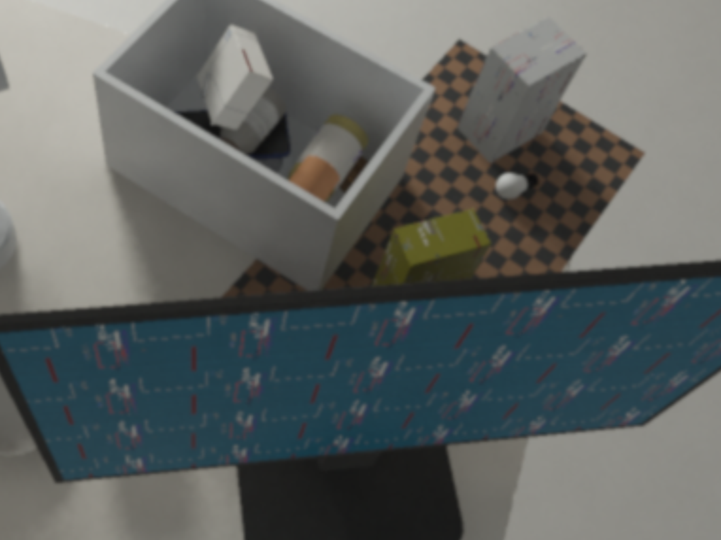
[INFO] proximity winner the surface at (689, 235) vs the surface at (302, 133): the surface at (302, 133)
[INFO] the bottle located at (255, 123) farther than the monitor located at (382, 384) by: 34 cm
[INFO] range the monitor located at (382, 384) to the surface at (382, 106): 44 cm
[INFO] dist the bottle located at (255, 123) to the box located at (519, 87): 30 cm
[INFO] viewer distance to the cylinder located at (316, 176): 96 cm
